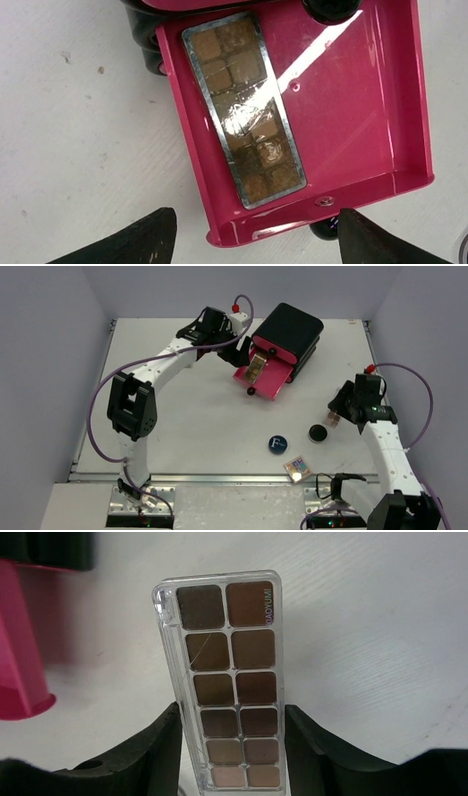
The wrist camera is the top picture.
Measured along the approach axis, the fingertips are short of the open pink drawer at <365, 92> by 5.4 in.
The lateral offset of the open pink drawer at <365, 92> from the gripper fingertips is 3.1 in right.
